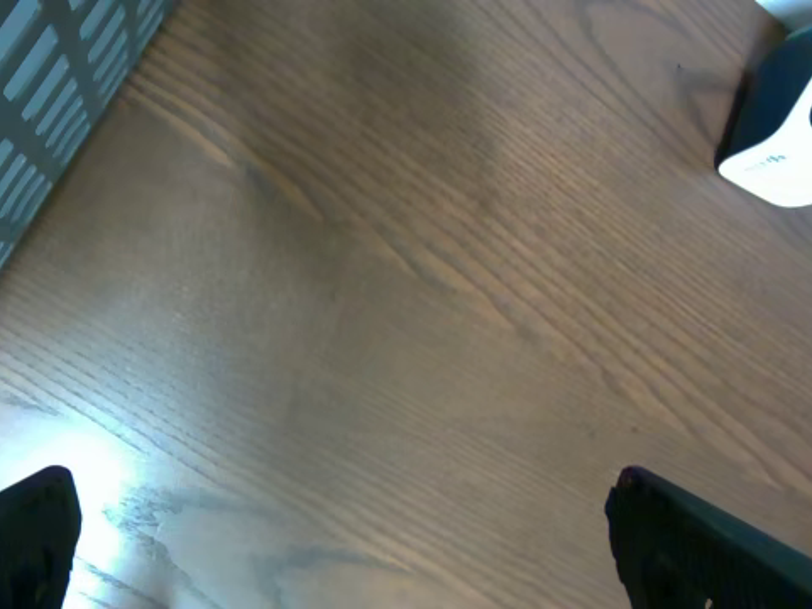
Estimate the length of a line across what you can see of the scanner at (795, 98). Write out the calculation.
Real size ~ 13.2 cm
Edges: (795, 32), (795, 207)
Size in the image = 207 - 32 = 175 px
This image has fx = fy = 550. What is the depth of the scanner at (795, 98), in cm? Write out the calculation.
Depth = focal length * real size / size in the image = 550 * 13.2 / 175 = 41.5 cm
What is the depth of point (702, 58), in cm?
44.0
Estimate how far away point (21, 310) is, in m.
0.32
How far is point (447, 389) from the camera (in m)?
0.39
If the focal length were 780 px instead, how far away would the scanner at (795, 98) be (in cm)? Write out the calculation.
Depth = focal length * real size / size in the image = 780 * 13.2 / 175 = 58.8 cm
